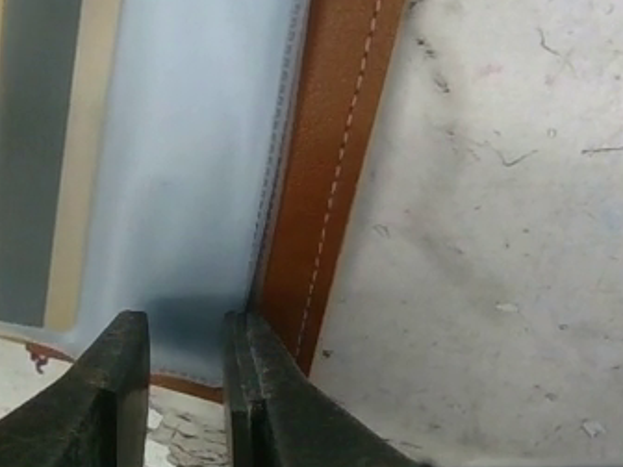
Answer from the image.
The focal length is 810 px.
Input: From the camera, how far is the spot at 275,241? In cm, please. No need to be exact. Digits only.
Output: 14
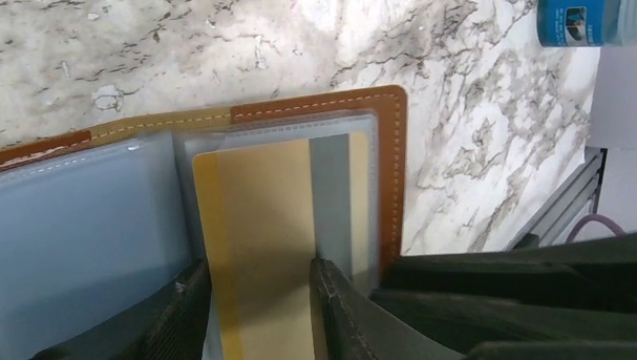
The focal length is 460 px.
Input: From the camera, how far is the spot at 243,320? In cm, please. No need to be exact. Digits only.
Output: 15
